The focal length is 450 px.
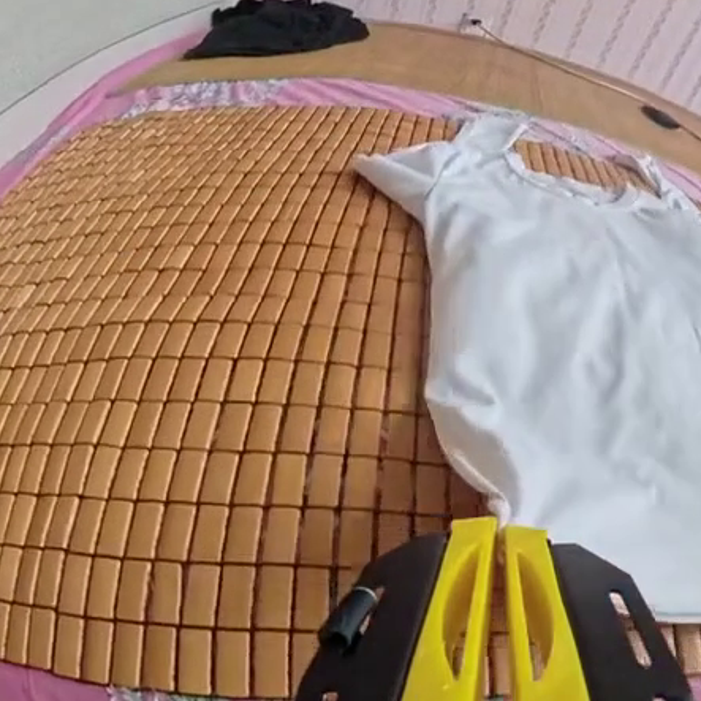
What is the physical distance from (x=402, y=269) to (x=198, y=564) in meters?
0.327

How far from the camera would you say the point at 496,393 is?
33.1 cm

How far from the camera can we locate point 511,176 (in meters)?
0.616

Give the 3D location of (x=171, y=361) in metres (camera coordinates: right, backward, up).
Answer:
(-0.153, -0.386, -0.001)

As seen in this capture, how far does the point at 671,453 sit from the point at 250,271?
0.431 m

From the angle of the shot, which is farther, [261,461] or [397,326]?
[397,326]

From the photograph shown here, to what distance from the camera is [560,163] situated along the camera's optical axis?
728 millimetres

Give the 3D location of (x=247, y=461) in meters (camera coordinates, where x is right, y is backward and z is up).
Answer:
(-0.077, -0.323, -0.075)

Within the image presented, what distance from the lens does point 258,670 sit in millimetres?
225

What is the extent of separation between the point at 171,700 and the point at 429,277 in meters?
0.417

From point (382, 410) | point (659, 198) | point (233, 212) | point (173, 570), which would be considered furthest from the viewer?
point (659, 198)

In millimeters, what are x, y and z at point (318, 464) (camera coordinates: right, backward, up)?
(-24, -318, -79)

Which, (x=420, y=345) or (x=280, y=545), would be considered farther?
(x=420, y=345)

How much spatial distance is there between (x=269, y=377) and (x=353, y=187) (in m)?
0.322

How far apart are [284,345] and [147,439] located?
131 mm

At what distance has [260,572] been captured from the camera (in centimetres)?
26.8

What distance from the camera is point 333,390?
361 millimetres

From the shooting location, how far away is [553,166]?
2.332 feet

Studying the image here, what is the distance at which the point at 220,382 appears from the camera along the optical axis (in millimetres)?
369

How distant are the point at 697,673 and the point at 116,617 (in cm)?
42.0

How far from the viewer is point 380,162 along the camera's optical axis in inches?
22.86

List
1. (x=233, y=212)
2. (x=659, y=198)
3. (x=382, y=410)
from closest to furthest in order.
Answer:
(x=382, y=410)
(x=233, y=212)
(x=659, y=198)

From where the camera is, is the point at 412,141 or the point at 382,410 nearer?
the point at 382,410
